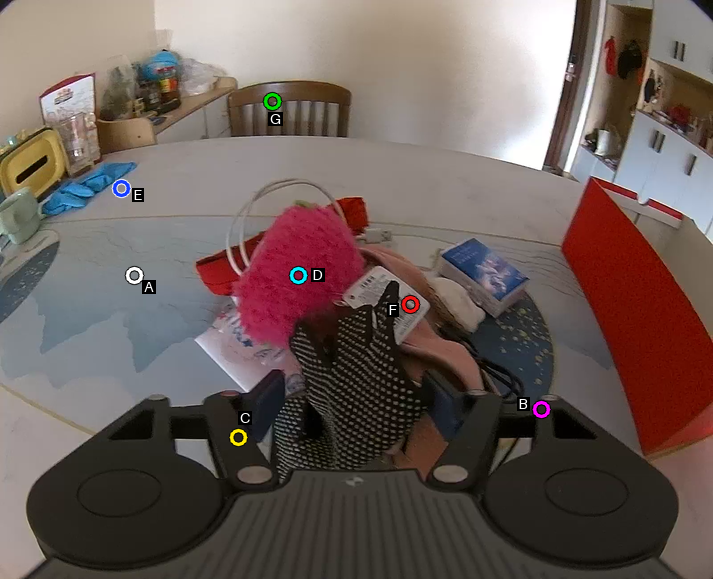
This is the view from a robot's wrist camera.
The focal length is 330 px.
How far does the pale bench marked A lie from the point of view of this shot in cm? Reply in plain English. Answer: The distance from the camera to the pale bench marked A is 30.8 cm.
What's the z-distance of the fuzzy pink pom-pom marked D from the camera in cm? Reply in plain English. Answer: The fuzzy pink pom-pom marked D is at a depth of 19.2 cm.
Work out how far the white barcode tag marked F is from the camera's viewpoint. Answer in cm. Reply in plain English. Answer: The white barcode tag marked F is at a depth of 21.6 cm.
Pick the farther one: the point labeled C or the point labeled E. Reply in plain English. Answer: Given the point labeled C and the point labeled E, the farther one from the lens is the point labeled E.
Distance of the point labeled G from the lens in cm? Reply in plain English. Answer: In this image, the depth of the point labeled G is roughly 104.1 cm.
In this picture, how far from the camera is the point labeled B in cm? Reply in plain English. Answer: Looking through the camera, the point labeled B is about 8.1 cm away.
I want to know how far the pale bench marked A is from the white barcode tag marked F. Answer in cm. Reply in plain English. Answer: The distance of the pale bench marked A from the white barcode tag marked F is about 29.2 cm.
